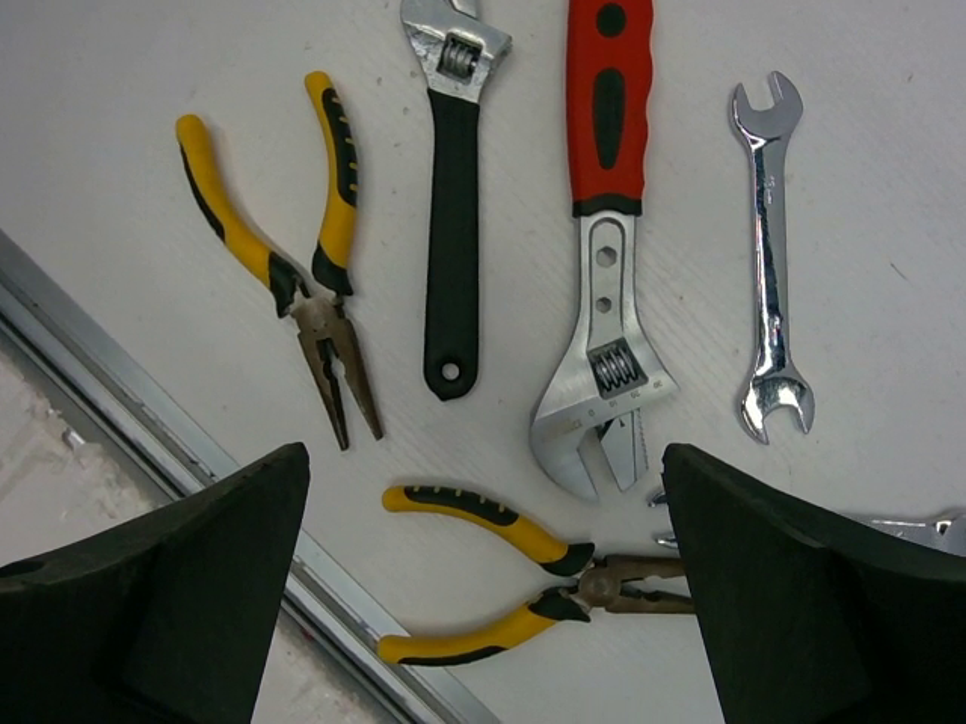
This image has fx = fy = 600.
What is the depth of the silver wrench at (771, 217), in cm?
25.8
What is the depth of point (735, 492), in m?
0.11
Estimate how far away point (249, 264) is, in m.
0.26
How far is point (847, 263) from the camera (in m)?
0.25
